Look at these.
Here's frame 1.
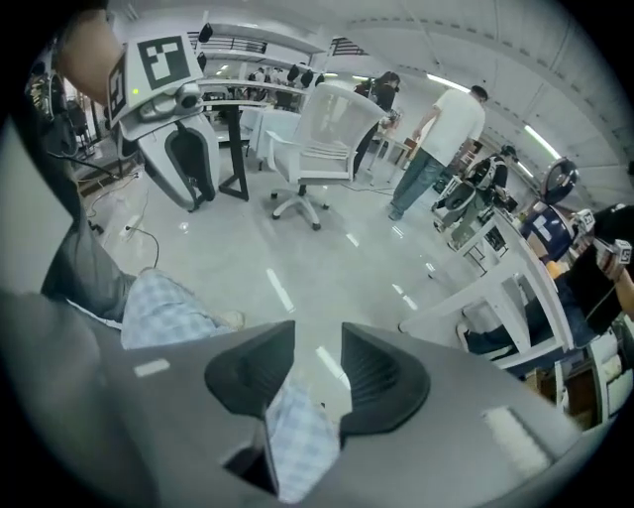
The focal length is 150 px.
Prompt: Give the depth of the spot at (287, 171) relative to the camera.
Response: approximately 78.4cm

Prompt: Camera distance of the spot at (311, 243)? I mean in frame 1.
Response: approximately 105.6cm

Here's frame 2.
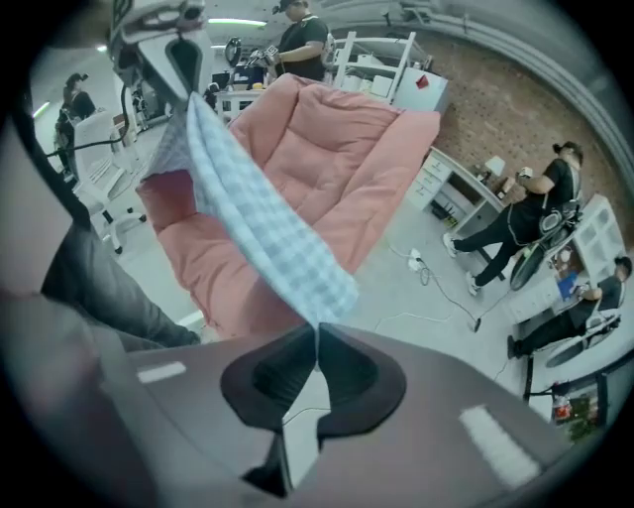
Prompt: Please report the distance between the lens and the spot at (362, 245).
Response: approximately 25.3cm

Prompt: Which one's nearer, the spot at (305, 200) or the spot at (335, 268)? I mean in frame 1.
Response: the spot at (335, 268)

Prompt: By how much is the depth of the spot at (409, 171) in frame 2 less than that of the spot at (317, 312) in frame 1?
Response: 48.0cm

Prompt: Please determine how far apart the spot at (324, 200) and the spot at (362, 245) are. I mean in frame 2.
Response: approximately 26.1cm

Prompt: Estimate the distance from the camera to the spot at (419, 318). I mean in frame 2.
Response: approximately 83.8cm

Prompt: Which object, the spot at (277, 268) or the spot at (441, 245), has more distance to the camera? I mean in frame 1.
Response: the spot at (441, 245)

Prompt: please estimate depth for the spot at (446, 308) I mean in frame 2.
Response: approximately 92.7cm

